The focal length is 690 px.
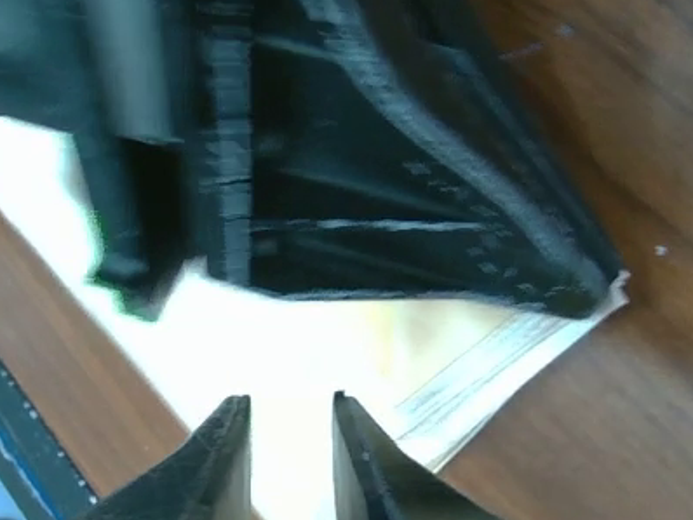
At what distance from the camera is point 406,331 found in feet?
0.671

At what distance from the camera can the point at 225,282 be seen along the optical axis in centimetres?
14.6

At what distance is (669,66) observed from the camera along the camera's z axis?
146 millimetres

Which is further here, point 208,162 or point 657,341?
point 657,341

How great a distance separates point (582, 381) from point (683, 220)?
4.8 cm

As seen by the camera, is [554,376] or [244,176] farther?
[554,376]

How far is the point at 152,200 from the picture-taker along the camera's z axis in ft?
0.425

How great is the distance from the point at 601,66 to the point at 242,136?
3.29 inches

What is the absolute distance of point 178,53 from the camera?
0.096 meters

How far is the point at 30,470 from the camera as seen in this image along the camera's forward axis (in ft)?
1.431

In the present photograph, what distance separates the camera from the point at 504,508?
20.3 cm

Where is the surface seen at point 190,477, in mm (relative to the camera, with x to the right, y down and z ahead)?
(-22, 30, 92)

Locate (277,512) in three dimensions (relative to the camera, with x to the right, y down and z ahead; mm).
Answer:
(-29, 105, 276)

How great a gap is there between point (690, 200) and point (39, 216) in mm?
281

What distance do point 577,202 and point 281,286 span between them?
6.3 cm

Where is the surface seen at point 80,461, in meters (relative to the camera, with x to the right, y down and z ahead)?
(-0.158, 0.120, 0.388)

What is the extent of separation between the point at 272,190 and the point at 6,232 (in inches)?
10.88

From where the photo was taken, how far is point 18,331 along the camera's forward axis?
38.4cm

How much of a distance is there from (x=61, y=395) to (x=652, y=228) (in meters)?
0.328

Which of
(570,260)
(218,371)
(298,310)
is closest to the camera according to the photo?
(570,260)

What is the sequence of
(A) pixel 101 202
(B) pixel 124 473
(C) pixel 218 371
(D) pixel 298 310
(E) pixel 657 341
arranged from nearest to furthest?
1. (A) pixel 101 202
2. (E) pixel 657 341
3. (D) pixel 298 310
4. (C) pixel 218 371
5. (B) pixel 124 473

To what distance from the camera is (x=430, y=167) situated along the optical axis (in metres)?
0.129
